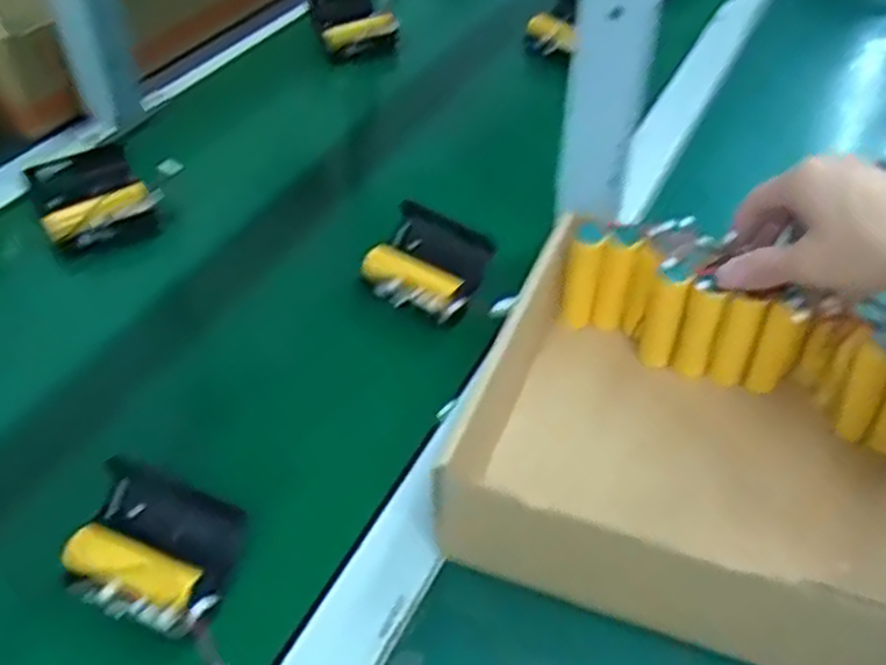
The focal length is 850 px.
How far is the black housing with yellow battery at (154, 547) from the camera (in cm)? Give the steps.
Edge pixels: (70, 535), (221, 602)
Real size: about 8.2 cm
Apparent size = sqrt((221 - 70)^2 + (602 - 535)^2) = 165 px
Distance from the camera = focal length * real size / apparent size = 850 * 8.2 / 165 = 42.2 cm
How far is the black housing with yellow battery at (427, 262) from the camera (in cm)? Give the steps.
Edge pixels: (366, 253), (470, 302)
Real size: about 7.9 cm
Apparent size = sqrt((470 - 366)^2 + (302 - 253)^2) = 115 px
Distance from the camera = focal length * real size / apparent size = 850 * 7.9 / 115 = 58.4 cm
